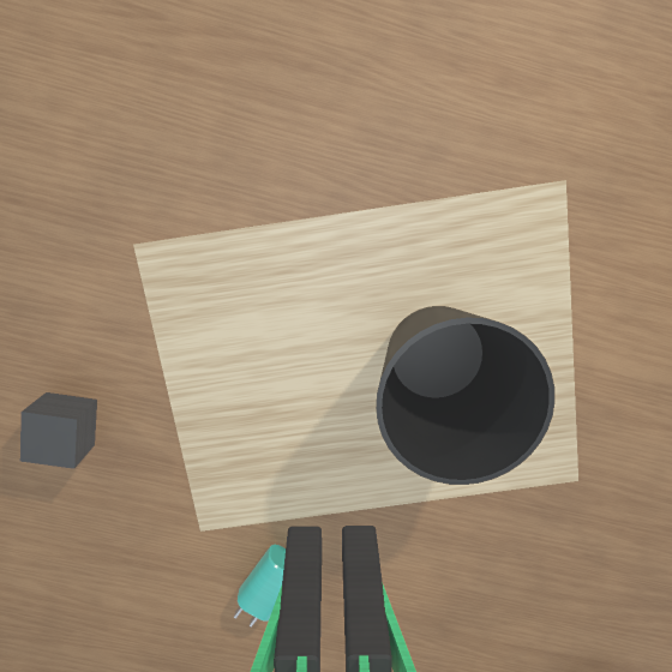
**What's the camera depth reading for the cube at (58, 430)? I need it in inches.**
14.3 inches

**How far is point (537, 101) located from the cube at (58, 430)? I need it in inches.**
13.5 inches

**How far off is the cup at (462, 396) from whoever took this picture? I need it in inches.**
15.1 inches

